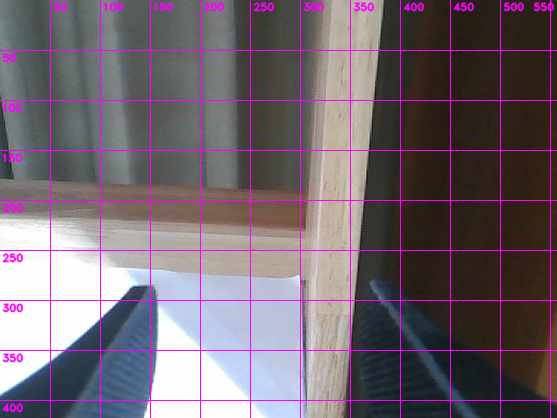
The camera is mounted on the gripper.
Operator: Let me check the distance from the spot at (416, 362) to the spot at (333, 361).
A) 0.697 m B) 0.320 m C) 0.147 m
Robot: C)
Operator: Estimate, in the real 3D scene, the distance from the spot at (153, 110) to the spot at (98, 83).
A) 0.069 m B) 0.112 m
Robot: A)
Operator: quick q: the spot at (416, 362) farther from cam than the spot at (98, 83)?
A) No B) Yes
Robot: A)
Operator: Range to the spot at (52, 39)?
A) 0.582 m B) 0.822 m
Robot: A)
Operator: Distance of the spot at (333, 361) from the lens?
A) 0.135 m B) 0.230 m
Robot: B)
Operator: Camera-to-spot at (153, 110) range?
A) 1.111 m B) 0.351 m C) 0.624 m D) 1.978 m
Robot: C)
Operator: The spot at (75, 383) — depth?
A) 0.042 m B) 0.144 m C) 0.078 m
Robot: C)
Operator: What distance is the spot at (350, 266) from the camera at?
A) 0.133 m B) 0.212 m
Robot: B)
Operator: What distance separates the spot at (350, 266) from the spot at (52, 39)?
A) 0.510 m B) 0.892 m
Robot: A)
